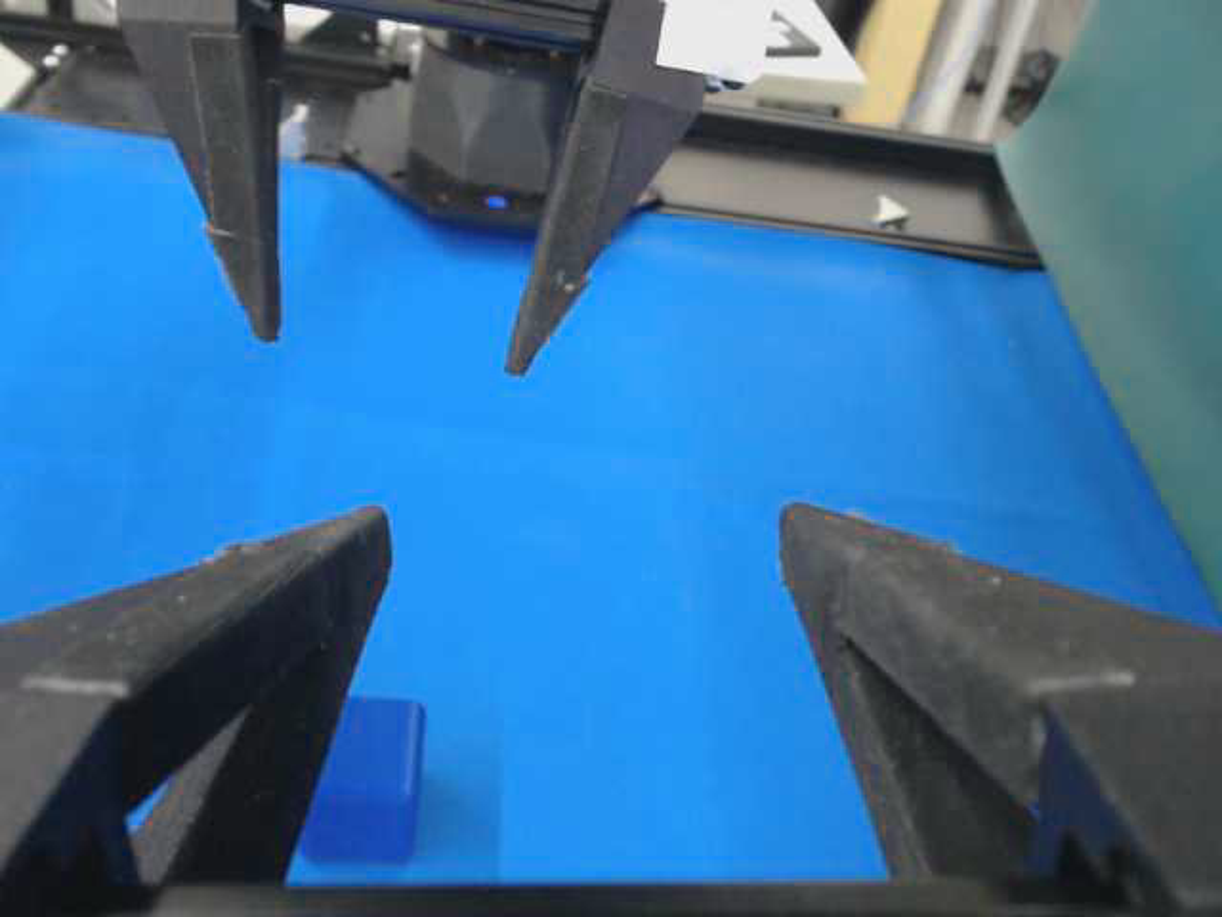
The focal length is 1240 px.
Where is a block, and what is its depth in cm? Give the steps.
Position in the image: (369, 780)
Opposite edges: (357, 862), (371, 698)
Size in pixels = sqrt((371 - 357)^2 + (862 - 698)^2) = 165 px
Physical size ≈ 5.5 cm
Depth = focal length * physical size / size in pixels = 1240 * 5.5 / 165 = 41.3 cm
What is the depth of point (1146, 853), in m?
0.077
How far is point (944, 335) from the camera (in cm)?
74.8
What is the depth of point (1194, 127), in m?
0.708
